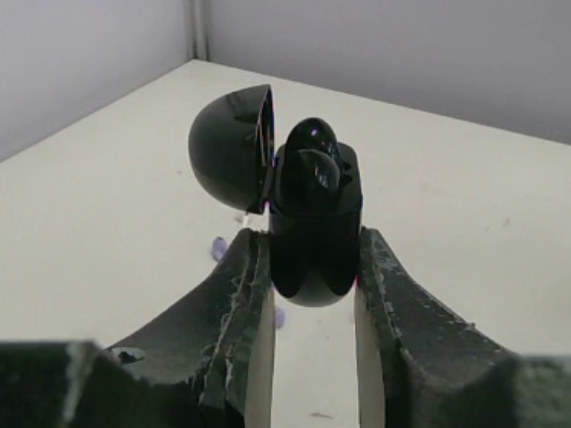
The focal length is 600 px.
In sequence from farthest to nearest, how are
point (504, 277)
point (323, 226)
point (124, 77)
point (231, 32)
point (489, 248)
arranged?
1. point (231, 32)
2. point (124, 77)
3. point (489, 248)
4. point (504, 277)
5. point (323, 226)

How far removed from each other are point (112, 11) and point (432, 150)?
0.460 metres

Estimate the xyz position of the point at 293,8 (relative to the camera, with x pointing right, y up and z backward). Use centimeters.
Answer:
(1.2, 30.1, -85.8)

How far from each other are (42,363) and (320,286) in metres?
0.097

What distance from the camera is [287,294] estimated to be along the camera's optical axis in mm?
135

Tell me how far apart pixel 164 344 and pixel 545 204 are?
0.612 m

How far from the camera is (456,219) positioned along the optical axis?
0.597 metres

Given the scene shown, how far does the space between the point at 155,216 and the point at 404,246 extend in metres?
0.247

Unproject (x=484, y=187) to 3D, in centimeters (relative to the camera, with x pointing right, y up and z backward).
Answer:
(21.7, 3.0, -64.3)

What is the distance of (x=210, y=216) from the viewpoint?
0.605m

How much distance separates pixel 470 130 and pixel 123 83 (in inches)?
19.16

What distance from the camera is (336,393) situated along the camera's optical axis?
0.432 meters

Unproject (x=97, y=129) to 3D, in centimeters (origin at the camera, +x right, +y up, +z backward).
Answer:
(-23.4, 10.7, -75.6)

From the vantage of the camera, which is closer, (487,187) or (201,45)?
(487,187)

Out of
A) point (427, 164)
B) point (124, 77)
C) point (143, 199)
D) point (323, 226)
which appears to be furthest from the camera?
point (124, 77)

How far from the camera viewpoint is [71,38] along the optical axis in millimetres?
752

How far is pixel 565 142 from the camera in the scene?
2.512ft

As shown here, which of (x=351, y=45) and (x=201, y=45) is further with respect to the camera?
(x=201, y=45)

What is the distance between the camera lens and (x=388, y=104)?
812mm

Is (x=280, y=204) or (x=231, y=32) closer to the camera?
(x=280, y=204)

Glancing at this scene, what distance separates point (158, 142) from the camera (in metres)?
0.726

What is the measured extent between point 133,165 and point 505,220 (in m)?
0.406

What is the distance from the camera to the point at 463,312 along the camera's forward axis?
0.494 metres
